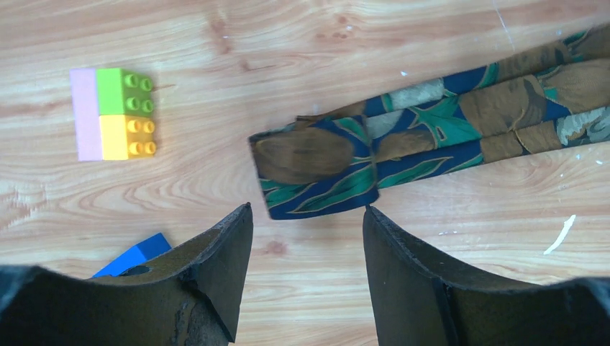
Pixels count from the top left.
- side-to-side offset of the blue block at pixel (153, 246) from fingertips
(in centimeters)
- left by 12.0 cm
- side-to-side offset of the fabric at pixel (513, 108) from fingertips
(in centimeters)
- right by 13.4 cm
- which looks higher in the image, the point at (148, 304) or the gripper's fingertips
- the gripper's fingertips
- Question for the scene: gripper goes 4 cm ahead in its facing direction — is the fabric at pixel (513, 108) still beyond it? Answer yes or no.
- yes
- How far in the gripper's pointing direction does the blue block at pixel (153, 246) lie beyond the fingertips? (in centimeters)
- 2.7 cm
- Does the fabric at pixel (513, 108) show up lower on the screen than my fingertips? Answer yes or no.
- no
